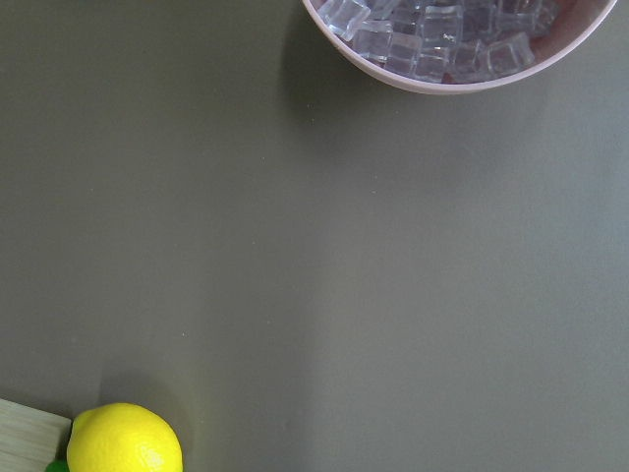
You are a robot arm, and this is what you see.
<question>What is the depth value of the spot at pixel (396,306)?</question>
<answer>14.4 inches</answer>
<question>Find the distance between the spot at pixel (529,367) and the camera.</question>
<answer>14.1 inches</answer>
<question>Please report the distance between the lens and the spot at pixel (263,250).</question>
<answer>14.6 inches</answer>
<question>Give me the direct distance from the spot at pixel (44,388) to the spot at pixel (263,250).</question>
<answer>8.9 inches</answer>
<question>What's the depth of the spot at pixel (8,111) in this frame?</question>
<answer>15.0 inches</answer>
<question>how far away is the spot at pixel (534,86) from the camera in this shot</question>
<answer>13.8 inches</answer>
